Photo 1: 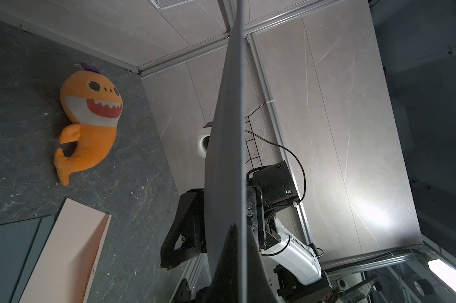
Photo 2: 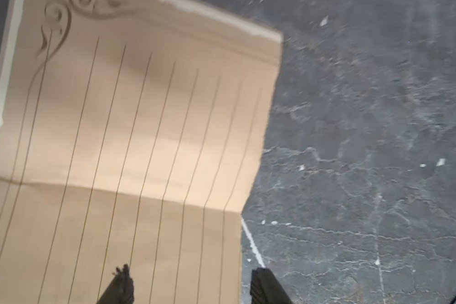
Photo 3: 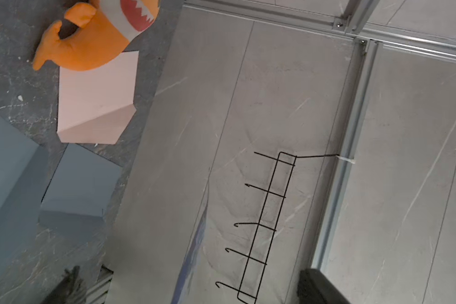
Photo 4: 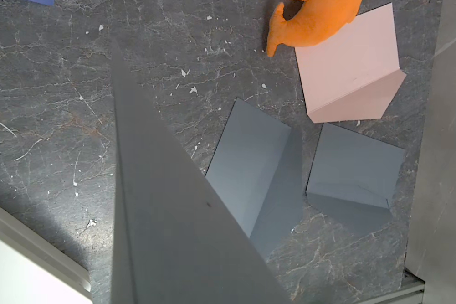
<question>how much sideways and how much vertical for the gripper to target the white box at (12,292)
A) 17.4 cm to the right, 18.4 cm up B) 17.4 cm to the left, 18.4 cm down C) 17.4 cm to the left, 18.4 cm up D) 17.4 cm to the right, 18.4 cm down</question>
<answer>B</answer>
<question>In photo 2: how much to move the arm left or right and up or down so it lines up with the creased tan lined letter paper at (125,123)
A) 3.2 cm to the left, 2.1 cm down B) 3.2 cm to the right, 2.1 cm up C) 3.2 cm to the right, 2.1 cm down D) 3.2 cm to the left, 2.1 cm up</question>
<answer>D</answer>
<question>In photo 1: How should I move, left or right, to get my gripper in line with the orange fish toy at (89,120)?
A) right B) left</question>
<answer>B</answer>
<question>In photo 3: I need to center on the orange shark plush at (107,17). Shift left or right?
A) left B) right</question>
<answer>A</answer>
